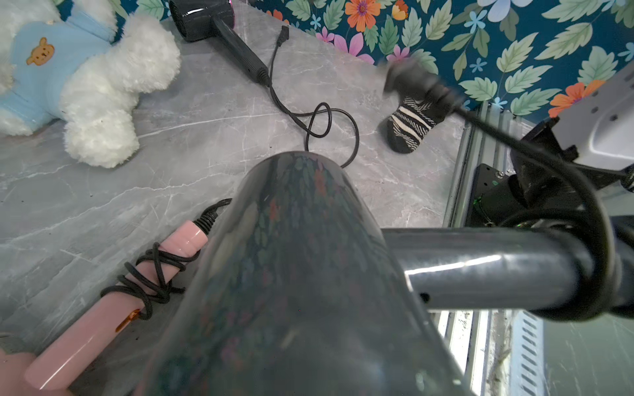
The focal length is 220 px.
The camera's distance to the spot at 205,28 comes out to 47cm.
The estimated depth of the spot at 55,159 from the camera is 31cm.
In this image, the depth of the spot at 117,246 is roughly 27cm.
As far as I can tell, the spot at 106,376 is 21cm from the camera.
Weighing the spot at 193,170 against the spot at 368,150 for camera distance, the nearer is the spot at 193,170.
